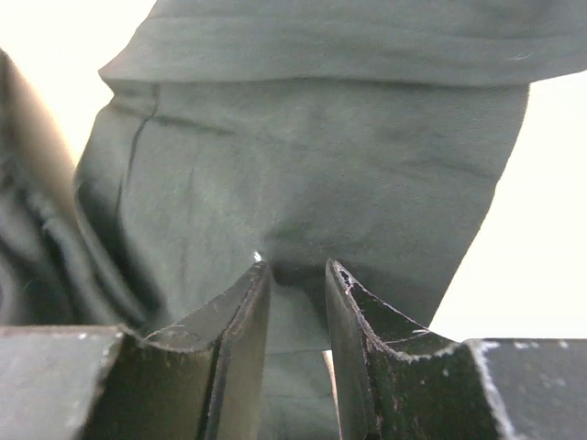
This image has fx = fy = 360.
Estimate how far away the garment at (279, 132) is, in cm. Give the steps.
Actual span ≈ 15.9 cm
Endpoints: (130, 41), (467, 248)
Span in pixels = √((467 - 130)² + (248 - 41)²) = 395 px
Distance from the camera = focal length × actual span / span in pixels = 360 × 15.9 / 395 = 14.5 cm
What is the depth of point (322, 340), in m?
0.162
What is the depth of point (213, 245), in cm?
16.4
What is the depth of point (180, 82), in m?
0.150
